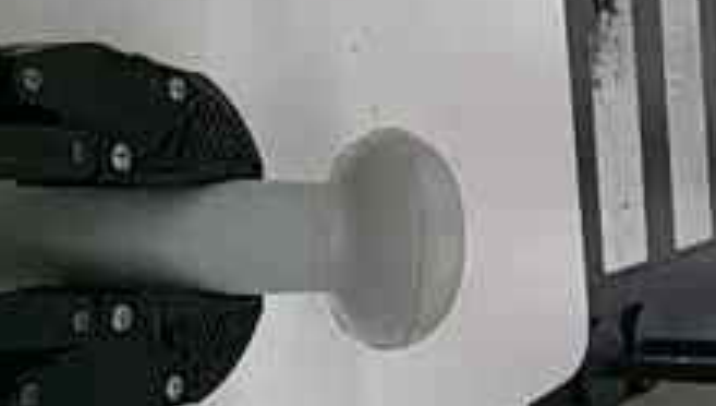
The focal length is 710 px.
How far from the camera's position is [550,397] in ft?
6.43

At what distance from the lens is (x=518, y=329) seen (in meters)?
0.43

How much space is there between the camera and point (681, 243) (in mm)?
2844

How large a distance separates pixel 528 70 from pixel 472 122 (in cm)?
7.9

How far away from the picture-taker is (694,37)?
3.13 m

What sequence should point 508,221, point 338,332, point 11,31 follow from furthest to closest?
1. point 508,221
2. point 338,332
3. point 11,31

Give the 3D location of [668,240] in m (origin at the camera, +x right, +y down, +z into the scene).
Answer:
(1.264, 0.152, 2.732)

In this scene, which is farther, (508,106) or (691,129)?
(691,129)

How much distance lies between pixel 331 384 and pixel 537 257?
0.19 meters

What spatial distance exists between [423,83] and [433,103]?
12mm

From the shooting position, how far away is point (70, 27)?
0.816 feet

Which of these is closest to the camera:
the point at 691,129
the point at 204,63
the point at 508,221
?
the point at 204,63

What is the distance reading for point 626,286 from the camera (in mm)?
2394

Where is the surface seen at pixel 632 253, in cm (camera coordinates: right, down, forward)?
(99.6, 18.3, 245.6)

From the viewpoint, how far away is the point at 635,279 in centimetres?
246.6

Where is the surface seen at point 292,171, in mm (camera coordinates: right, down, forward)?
(-26, -13, 309)

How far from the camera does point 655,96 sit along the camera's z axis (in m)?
2.70

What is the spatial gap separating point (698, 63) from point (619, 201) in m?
1.20

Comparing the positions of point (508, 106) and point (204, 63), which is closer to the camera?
point (204, 63)

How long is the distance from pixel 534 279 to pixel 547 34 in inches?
6.73

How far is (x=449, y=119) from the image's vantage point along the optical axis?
392mm

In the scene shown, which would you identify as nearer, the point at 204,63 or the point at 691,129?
the point at 204,63

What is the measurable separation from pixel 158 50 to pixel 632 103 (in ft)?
8.26
